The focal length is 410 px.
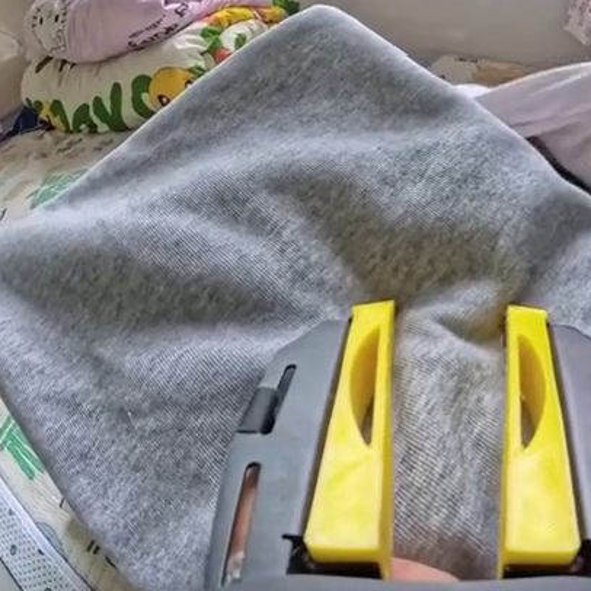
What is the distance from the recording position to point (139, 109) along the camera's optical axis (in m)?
0.960

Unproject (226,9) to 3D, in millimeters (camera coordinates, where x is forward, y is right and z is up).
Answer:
(916, -228, 702)

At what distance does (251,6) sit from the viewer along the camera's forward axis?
0.975 meters

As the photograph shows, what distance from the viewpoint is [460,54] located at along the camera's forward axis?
108.8 cm

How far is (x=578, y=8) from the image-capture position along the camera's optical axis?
0.730 meters

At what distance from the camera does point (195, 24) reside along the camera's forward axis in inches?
34.63

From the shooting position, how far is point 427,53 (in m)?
1.146

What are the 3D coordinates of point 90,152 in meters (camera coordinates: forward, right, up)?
(0.979, -0.538, 0.345)

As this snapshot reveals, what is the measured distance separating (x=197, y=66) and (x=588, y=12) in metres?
0.961

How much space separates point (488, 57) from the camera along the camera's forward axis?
3.426ft

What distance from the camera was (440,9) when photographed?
1026 mm

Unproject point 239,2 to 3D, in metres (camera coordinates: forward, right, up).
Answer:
(0.945, -0.206, 0.751)

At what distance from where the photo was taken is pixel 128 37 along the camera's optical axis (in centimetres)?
88.1
